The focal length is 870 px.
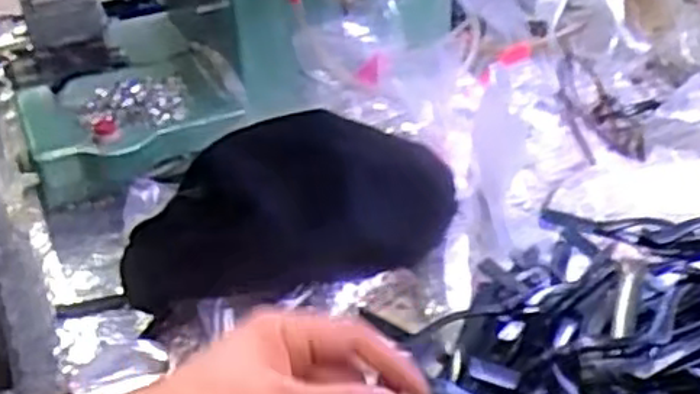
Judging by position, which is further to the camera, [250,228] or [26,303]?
[26,303]

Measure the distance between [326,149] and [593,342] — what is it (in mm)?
297

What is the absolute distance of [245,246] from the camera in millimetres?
648

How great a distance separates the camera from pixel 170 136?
0.812m

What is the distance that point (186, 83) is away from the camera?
934 mm

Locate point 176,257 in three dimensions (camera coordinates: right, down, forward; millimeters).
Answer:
(-133, 46, 662)

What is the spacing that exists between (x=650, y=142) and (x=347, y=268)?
345 mm

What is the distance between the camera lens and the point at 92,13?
95.4cm

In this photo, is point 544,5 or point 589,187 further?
point 544,5

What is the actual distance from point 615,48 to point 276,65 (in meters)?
0.375

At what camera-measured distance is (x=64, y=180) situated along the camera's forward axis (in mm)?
785

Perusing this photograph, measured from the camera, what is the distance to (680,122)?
0.878m

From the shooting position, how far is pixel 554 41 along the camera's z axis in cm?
102.8

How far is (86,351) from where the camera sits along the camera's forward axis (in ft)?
2.161

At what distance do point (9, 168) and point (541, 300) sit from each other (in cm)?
58.0

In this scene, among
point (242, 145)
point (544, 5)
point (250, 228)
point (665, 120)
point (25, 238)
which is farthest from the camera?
point (544, 5)

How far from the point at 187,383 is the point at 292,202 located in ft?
0.815

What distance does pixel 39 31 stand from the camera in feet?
3.083

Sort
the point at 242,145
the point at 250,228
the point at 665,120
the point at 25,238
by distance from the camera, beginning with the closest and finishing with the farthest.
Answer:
the point at 250,228
the point at 242,145
the point at 25,238
the point at 665,120

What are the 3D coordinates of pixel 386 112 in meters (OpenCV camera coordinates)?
(0.035, -0.084, 0.874)

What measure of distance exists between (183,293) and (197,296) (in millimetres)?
12

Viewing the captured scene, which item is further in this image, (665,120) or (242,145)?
(665,120)

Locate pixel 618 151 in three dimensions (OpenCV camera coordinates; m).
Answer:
(0.258, -0.044, 0.866)
